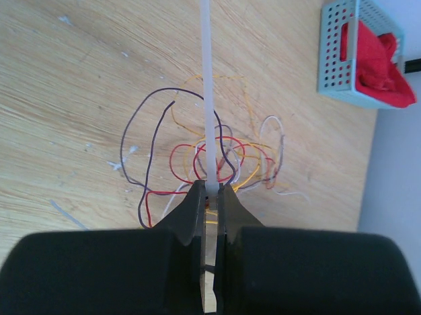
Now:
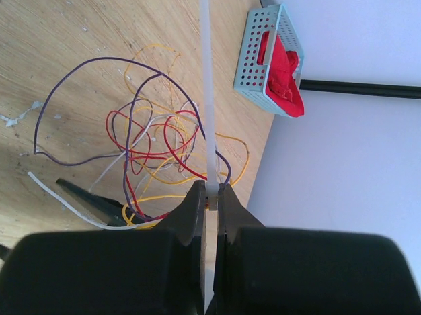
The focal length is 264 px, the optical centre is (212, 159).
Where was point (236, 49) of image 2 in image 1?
[313, 51]
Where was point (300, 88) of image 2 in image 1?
[408, 71]
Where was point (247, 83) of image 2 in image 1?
[333, 84]
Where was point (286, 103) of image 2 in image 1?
[386, 95]
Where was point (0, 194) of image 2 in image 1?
[116, 224]
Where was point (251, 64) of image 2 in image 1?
[334, 63]
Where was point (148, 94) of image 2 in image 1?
[226, 119]
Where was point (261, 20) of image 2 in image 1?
[337, 13]
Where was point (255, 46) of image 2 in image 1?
[335, 42]
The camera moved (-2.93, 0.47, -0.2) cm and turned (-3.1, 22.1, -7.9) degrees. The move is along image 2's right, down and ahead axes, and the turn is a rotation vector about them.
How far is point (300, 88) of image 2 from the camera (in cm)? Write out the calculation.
In image 1: (408, 71)
Lens distortion: small
Without the rotation = (408, 71) rotated by (3.1, -22.1, 7.9) degrees = (291, 89)
Shift in x = 291 − 300 = -9 px, too small to triangulate
Depth by eye ≈ 99.7 cm
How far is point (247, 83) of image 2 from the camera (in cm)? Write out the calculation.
In image 1: (333, 84)
Lens distortion: small
Without the rotation = (333, 84) rotated by (3.1, -22.1, 7.9) degrees = (234, 86)
Shift in x = 234 − 247 = -13 px
Pixels from centre = 234 − 212 = 22 px
Depth = (focal length × move right − pixels from centre × move ahead) / shift = (264 × (-2.93) − 22 × (-0.2)) / (-13) = (-773.52 − (-4.4)) / (-13) = -769.12 / (-13) = 59.2 cm
